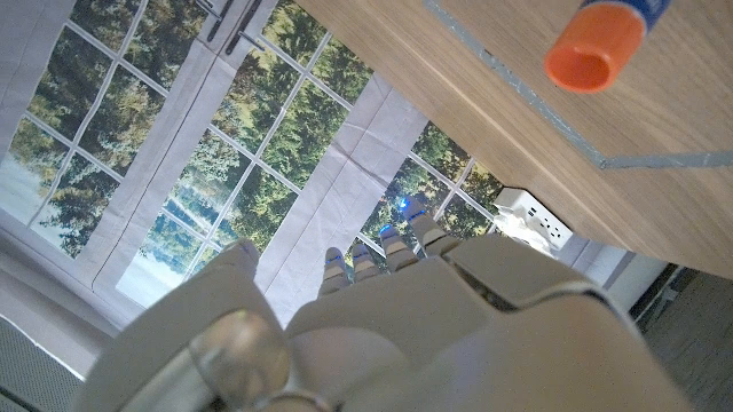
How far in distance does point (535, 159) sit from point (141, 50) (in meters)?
0.770

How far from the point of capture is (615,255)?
534mm

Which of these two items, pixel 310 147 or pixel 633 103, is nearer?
pixel 633 103

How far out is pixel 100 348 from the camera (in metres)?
0.566

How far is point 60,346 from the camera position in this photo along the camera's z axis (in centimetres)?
55.6

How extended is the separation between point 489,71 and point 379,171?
288 mm

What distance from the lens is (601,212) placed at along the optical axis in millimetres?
391

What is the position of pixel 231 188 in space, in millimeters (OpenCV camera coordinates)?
(-279, -47, 555)

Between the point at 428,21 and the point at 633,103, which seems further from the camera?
the point at 428,21

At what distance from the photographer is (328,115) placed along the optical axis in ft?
1.791

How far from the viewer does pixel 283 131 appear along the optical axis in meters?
0.548

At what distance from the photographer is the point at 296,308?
1.885 feet

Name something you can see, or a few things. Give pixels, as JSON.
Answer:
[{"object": "orange cap", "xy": [584, 56]}]

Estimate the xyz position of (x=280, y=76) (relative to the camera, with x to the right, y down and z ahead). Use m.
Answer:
(-0.169, -0.261, 0.536)

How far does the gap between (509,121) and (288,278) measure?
495mm

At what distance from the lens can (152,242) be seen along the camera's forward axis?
1.850ft

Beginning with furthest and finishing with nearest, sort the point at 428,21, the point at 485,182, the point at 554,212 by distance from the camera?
the point at 485,182, the point at 554,212, the point at 428,21

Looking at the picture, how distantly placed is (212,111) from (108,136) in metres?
0.230
